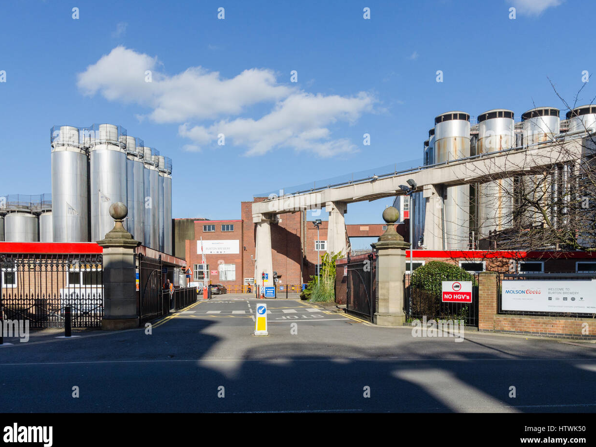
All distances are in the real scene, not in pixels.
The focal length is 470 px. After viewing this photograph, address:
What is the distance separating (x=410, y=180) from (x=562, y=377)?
13396 mm

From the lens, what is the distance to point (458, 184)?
3451cm

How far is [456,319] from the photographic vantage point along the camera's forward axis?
16.3 m

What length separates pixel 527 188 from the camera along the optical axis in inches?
834

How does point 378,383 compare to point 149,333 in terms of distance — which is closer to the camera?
point 378,383

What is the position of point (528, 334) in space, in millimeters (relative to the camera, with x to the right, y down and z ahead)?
(7110, 3426, 14378)

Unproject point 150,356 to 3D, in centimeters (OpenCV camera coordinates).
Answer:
(-343, 310, 1079)

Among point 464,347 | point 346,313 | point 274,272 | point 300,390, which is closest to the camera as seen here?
point 300,390

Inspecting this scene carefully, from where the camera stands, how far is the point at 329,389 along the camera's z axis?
7.47 m

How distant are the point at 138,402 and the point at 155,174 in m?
48.7

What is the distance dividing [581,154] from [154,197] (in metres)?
41.2

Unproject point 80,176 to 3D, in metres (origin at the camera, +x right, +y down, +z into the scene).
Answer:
(-19.59, -4.20, 41.88)

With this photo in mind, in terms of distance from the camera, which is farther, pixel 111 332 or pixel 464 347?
pixel 111 332

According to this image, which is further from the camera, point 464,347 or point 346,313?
point 346,313

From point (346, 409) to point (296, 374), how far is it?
242 cm

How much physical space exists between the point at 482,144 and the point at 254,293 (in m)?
30.0

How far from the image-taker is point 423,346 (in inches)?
478

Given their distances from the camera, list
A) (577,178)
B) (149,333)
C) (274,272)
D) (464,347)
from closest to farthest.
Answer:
(464,347) → (149,333) → (577,178) → (274,272)

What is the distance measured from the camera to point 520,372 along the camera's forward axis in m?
8.95

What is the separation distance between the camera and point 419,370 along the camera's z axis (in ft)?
29.6

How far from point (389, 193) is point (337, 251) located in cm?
732

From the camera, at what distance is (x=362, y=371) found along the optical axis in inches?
353

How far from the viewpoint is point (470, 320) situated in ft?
53.1
